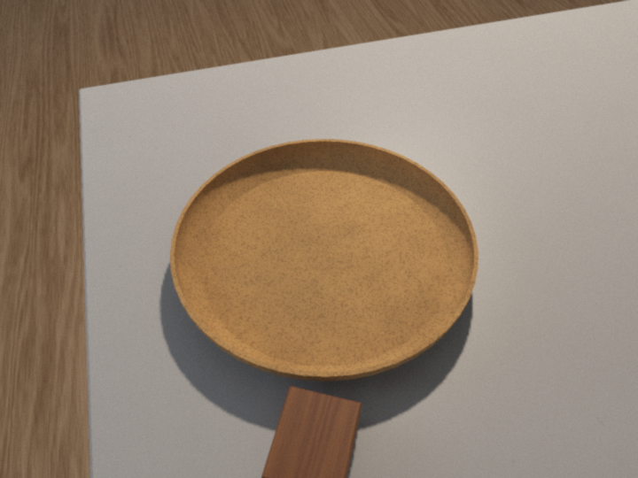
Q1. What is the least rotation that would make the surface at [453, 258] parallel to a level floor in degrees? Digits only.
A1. 32

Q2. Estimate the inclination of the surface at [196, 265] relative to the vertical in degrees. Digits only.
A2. 61

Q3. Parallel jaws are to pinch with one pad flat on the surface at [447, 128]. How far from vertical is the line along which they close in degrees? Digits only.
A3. 0

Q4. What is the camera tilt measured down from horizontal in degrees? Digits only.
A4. 50

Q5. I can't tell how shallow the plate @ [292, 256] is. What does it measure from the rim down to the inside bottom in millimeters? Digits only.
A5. 20

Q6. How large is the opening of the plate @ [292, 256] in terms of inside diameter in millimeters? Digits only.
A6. 205

